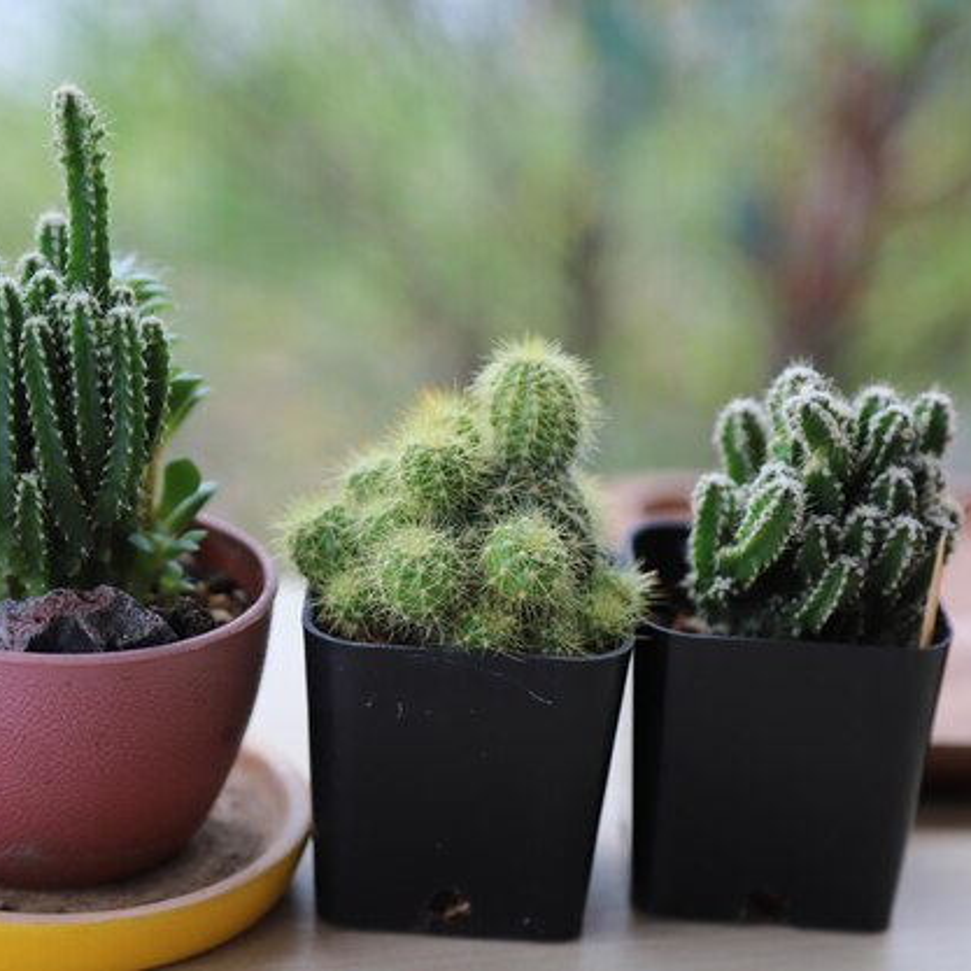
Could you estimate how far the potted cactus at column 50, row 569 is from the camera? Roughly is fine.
The potted cactus at column 50, row 569 sits about 599 mm away.
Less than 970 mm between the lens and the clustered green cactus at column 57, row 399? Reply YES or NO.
YES
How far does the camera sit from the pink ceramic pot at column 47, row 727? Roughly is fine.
Maybe 579 mm.
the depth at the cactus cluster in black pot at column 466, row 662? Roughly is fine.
Close to 585 mm.
